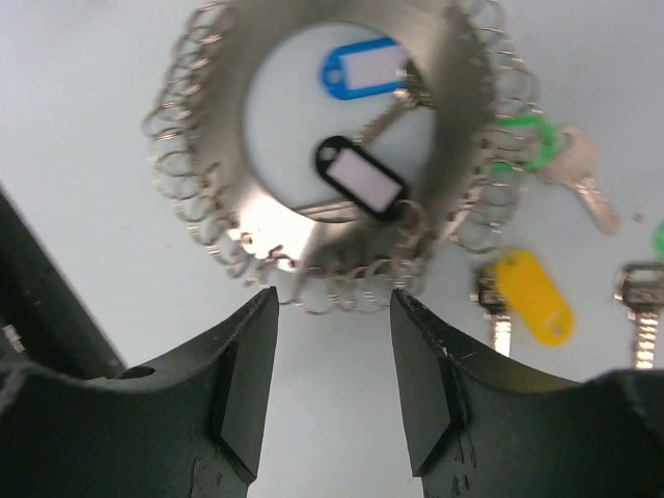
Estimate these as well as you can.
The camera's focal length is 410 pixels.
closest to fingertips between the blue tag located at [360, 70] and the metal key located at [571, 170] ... The blue tag
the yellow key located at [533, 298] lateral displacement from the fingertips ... Right 0.090 meters
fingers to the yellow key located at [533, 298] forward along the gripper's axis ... 0.017 meters
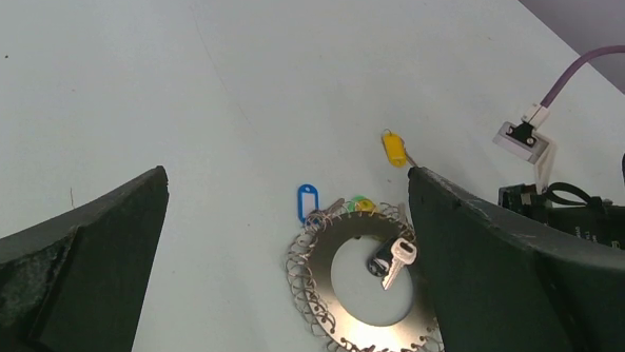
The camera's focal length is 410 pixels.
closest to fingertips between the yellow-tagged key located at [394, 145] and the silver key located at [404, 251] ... The silver key
